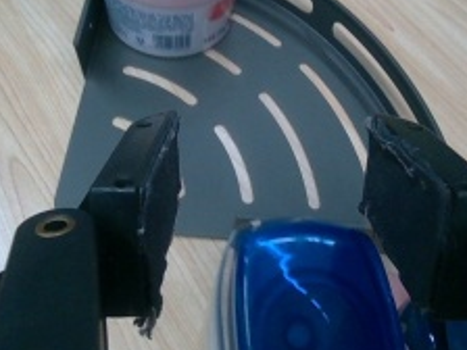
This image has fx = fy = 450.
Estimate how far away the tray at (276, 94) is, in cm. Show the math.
Real size: about 22.2 cm
Edges: (83, 75), (431, 118)
Apparent size = sqrt((431 - 83)^2 + (118 - 75)^2) = 351 px
Distance from the camera = focal length * real size / apparent size = 450 * 22.2 / 351 = 28.5 cm
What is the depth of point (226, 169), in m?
0.280
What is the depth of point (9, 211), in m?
0.255
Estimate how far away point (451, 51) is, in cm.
34.7
